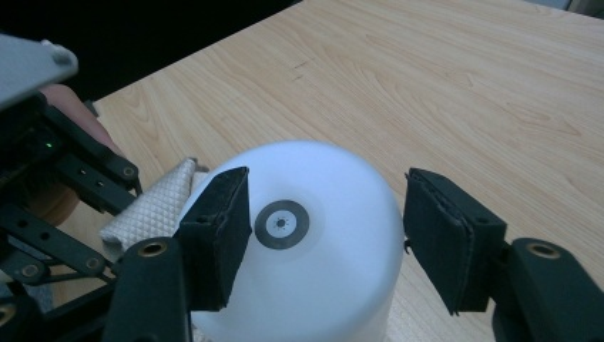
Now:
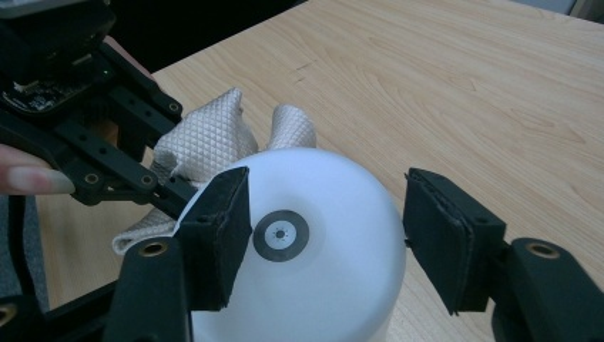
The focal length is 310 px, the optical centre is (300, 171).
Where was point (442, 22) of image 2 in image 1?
[438, 18]
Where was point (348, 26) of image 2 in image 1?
[345, 24]
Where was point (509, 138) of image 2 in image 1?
[505, 132]
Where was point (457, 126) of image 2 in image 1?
[455, 120]
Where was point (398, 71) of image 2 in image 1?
[395, 68]
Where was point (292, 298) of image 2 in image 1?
[293, 284]
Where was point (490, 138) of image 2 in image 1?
[487, 132]
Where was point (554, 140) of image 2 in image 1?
[550, 133]
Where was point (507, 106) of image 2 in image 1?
[504, 100]
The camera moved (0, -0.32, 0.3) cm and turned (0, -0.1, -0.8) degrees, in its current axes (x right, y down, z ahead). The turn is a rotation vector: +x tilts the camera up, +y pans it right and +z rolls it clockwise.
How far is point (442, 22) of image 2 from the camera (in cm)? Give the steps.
Same point in image 1: (438, 18)
Lens distortion: small
Without the rotation = (438, 18) rotated by (0, 0.1, 0.8) degrees = (441, 20)
Shift in y = 20 − 22 = -2 px, too small to triangulate
Depth ≈ 39.6 cm
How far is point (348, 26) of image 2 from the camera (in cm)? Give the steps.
Same point in image 1: (345, 24)
Lens distortion: small
Without the rotation = (345, 24) rotated by (0, 0.1, 0.8) degrees = (348, 25)
Shift in y = 25 − 26 = -1 px, too small to triangulate
Depth ≈ 42.6 cm
